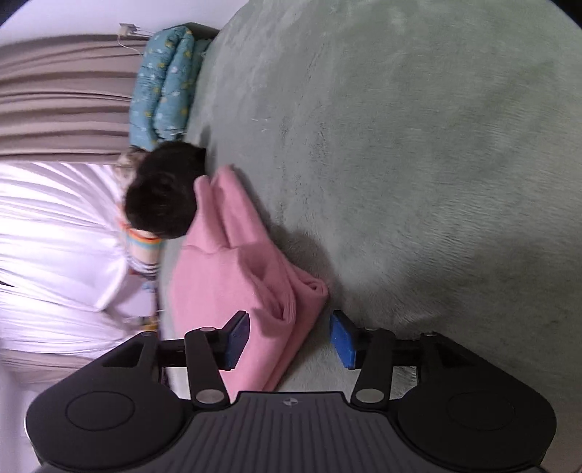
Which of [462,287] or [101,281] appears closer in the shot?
[462,287]

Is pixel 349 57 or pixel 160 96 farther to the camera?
pixel 160 96

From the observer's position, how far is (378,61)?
0.107 m

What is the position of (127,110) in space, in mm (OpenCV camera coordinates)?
(-1046, -916, 1326)

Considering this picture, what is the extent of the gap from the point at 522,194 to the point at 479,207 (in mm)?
17

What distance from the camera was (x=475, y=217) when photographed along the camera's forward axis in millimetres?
76

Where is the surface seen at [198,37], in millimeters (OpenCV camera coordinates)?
(-451, -1048, 950)

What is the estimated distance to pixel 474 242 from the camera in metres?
0.078

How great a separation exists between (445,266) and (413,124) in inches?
2.27

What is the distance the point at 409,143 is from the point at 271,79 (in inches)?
7.60

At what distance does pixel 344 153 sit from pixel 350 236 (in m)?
0.044

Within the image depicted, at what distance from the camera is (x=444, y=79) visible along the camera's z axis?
0.077 meters

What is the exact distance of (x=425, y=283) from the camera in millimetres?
96

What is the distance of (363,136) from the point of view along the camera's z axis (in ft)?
0.396

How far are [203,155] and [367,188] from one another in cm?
49.8

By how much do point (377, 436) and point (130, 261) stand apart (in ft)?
5.623

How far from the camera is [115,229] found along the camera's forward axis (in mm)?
1636

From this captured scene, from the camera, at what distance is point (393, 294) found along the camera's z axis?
0.110m

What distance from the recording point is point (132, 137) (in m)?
1.234

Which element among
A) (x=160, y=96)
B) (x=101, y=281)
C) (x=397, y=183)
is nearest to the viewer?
(x=397, y=183)

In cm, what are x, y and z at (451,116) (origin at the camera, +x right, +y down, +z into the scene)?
(5.8, -5.0, 7.7)

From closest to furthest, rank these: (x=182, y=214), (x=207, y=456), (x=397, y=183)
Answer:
(x=207, y=456) → (x=397, y=183) → (x=182, y=214)

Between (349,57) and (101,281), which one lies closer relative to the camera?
(349,57)
